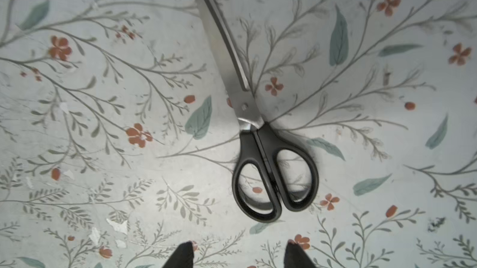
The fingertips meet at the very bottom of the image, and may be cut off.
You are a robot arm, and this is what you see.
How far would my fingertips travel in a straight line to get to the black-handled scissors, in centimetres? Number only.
8.0
